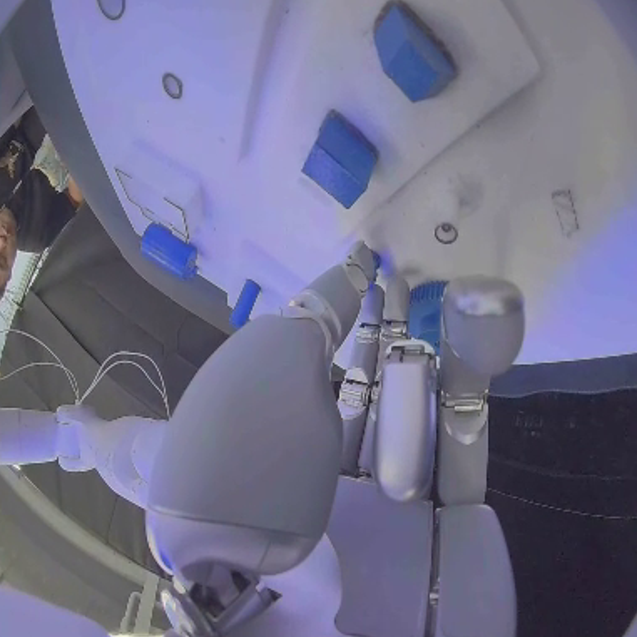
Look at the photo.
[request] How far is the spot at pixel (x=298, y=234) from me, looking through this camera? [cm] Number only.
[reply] 14.3
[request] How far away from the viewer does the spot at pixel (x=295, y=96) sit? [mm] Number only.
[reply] 72
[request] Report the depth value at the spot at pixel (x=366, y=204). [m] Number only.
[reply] 0.101
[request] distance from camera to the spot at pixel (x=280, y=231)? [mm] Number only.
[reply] 150
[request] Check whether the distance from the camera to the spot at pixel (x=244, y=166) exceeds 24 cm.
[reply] No
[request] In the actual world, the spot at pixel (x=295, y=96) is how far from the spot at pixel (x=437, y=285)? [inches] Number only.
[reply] 4.3
